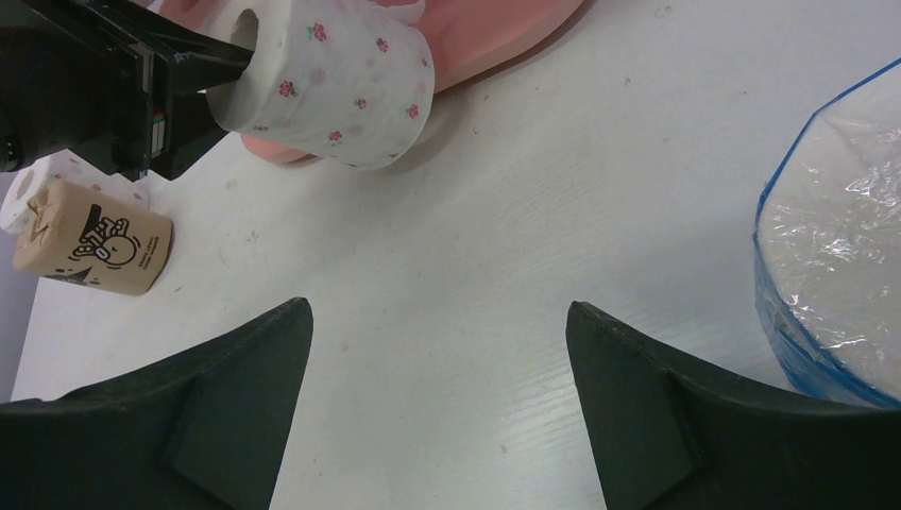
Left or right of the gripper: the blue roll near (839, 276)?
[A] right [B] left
[A] right
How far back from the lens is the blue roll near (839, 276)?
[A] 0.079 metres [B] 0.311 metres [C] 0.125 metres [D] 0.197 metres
[C] 0.125 metres
